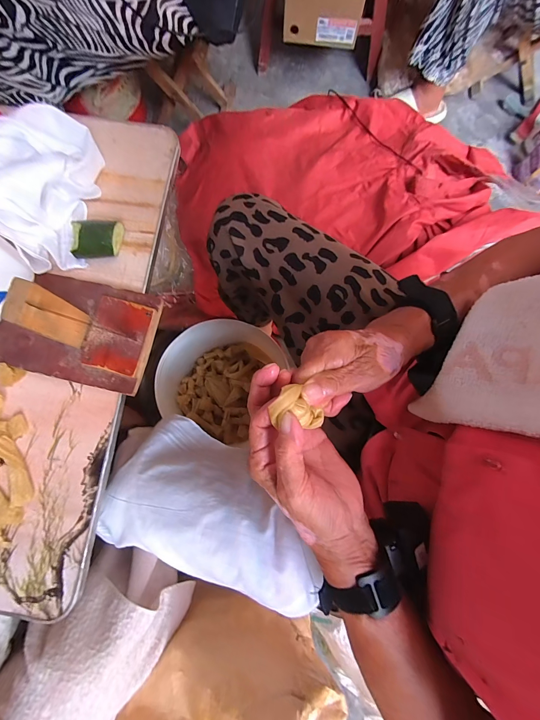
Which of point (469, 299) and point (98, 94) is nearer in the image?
point (469, 299)

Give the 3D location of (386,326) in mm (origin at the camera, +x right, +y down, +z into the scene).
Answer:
(103, -29, 279)

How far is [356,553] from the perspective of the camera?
23.4cm

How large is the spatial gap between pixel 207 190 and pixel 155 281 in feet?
0.890

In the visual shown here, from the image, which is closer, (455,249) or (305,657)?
(305,657)

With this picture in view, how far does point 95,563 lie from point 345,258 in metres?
0.530

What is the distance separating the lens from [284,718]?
300 millimetres

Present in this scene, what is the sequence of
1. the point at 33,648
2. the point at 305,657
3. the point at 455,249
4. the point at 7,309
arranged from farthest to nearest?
the point at 455,249 > the point at 305,657 > the point at 33,648 > the point at 7,309

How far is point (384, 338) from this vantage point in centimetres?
25.7

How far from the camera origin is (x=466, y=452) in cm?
24.6

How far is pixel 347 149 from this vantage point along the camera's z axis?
2.288 feet

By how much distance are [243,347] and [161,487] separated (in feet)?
1.410

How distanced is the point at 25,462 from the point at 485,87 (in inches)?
63.95

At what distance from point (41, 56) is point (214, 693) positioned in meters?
1.134

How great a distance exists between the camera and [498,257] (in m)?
0.303

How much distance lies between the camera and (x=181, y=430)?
0.447 metres

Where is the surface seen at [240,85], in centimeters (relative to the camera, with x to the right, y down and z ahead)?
(-11.0, -94.8, 107.7)

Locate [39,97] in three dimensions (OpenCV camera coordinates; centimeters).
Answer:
(-52.4, -59.0, 67.8)

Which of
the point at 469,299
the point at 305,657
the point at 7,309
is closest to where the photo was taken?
the point at 7,309

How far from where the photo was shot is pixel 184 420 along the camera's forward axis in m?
0.459

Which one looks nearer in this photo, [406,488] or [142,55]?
[406,488]

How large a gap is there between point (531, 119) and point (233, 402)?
134.7 cm

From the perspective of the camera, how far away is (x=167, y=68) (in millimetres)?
789
